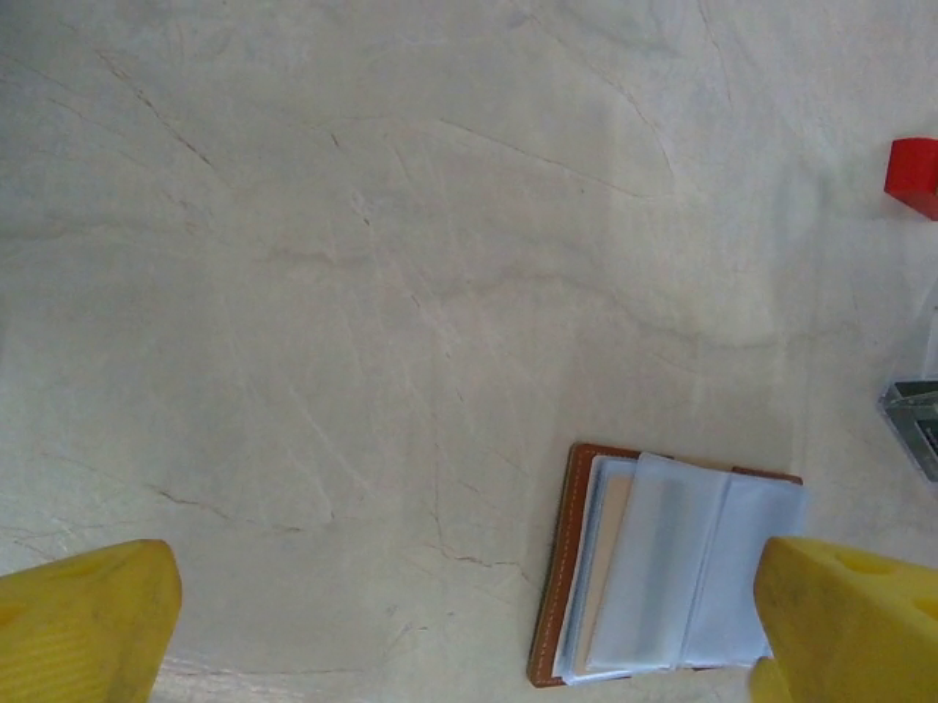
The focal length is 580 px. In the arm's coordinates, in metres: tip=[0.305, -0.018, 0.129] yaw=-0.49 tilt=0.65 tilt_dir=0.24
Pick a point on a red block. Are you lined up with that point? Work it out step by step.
Red block: at (913, 176)
Where the gripper would land, going straight down: (296, 451)
Gap right in the image ≈ 0.352 m
Gap up in the image ≈ 0.128 m
Image right, in the arm's axes = (cos(yaw), sin(yaw)) = (cos(-0.49), sin(-0.49)) = (0.882, -0.471)
Image up, in the arm's axes = (-sin(yaw), cos(yaw)) = (0.471, 0.882)
Move = gap right · image right + gap up · image up = 0.352 · (0.882, -0.471) + 0.128 · (0.471, 0.882) = (0.371, -0.053) m
Goal = tip + move = (0.305, -0.018) + (0.371, -0.053) = (0.676, -0.071) m
Distance to move = √(0.371² + (-0.053)²) = 0.375 m
Lined up (within 0.02 m)? 0.375 ≥ 0.02, so no
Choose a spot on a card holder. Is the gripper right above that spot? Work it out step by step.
Card holder: at (667, 579)
Where the gripper would land, going straight down: (296, 451)
Gap right in the image ≈ 0.164 m
Gap up in the image ≈ -0.076 m
Image right, in the arm's axes = (cos(yaw), sin(yaw)) = (cos(-0.49), sin(-0.49)) = (0.882, -0.471)
Image up, in the arm's axes = (-sin(yaw), cos(yaw)) = (0.471, 0.882)
Move = gap right · image right + gap up · image up = 0.164 · (0.882, -0.471) + (-0.076) · (0.471, 0.882) = (0.109, -0.144) m
Goal = tip + move = (0.305, -0.018) + (0.109, -0.144) = (0.414, -0.162) m
Distance to move = √(0.109² + (-0.144)²) = 0.181 m
Lined up (within 0.02 m)? 0.181 ≥ 0.02, so no
